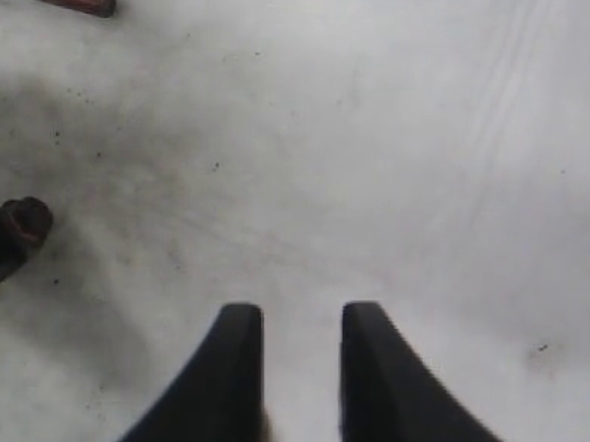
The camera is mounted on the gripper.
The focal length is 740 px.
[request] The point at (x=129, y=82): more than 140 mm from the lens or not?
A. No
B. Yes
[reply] B
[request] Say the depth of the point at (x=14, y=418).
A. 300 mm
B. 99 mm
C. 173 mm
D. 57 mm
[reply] A
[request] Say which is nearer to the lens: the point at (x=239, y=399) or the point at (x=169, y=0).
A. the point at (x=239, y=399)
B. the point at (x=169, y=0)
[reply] A
